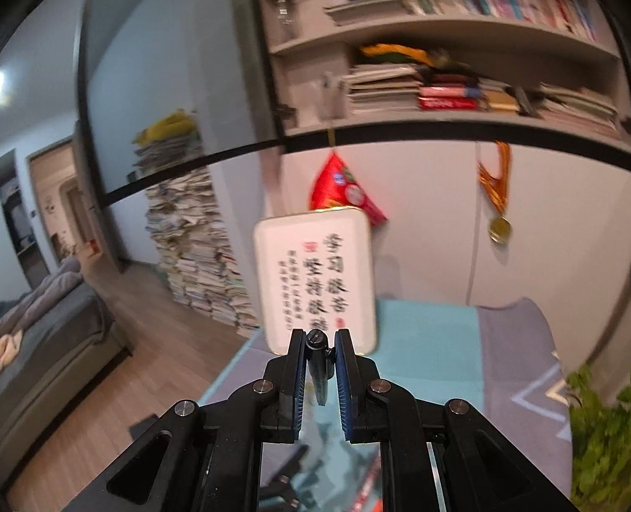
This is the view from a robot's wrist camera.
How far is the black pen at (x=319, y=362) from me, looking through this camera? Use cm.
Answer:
11.2
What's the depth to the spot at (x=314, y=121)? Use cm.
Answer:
68.2
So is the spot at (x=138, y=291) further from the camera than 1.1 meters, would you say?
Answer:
yes
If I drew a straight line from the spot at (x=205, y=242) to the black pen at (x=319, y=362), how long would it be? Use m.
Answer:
1.141
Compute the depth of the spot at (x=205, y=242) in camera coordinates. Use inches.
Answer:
44.3
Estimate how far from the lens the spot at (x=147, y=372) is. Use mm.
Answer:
1068
